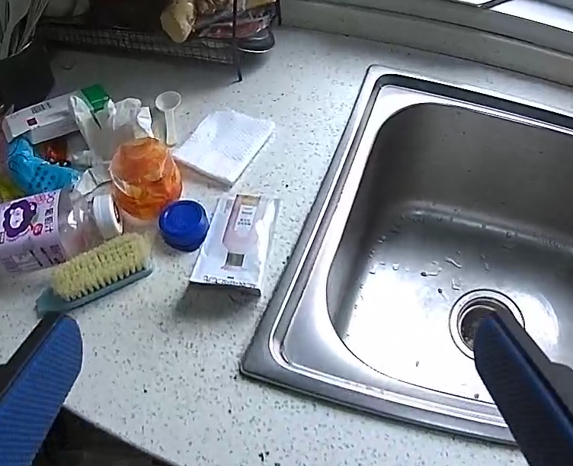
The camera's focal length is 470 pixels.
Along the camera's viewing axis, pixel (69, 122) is forty-six centimetres out.
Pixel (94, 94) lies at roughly forty-eight centimetres from the camera.
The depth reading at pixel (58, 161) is forty-five centimetres.
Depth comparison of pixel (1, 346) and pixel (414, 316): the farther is pixel (414, 316).
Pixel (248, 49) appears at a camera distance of fifty-one centimetres.
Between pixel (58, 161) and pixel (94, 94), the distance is nine centimetres.
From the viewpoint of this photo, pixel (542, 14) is forty-eight centimetres away.
